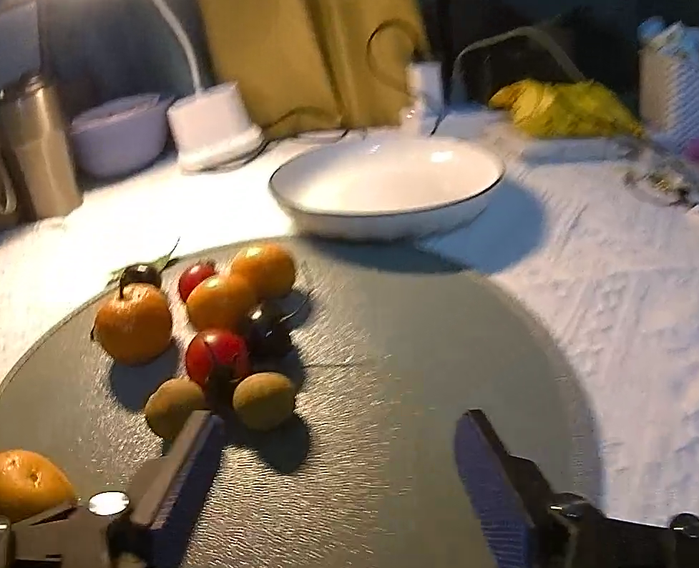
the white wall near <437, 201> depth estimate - Not in the image
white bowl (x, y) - <387, 187>
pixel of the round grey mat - <416, 477>
